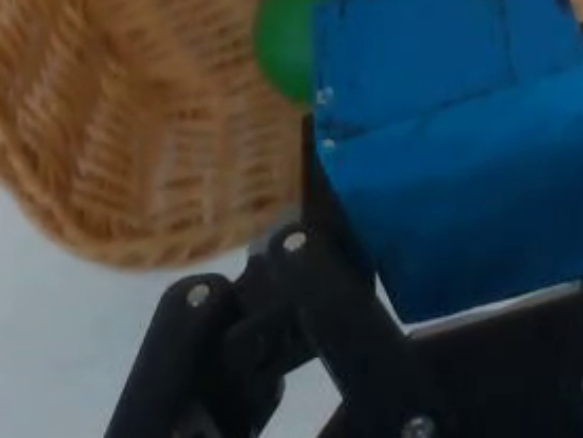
Input: which one closer to camera, point (x=74, y=161) or point (x=93, y=343)?
Output: point (x=74, y=161)
Input: From the camera, how far is point (x=106, y=183)?
Output: 40.5 centimeters
Input: Estimate the camera's range to point (x=265, y=47).
Output: 38.1 centimeters
Input: Is point (x=220, y=92) less than 20 centimeters out from the lens? (yes/no)
Output: no
Input: Point (x=74, y=161) from point (x=220, y=92), distance?
Output: 5.2 centimeters
Input: Checking: how far is point (x=98, y=119) from my camera right now?
Output: 40.9 centimeters
Input: the depth at point (x=22, y=89)?
Output: 38.5 centimeters
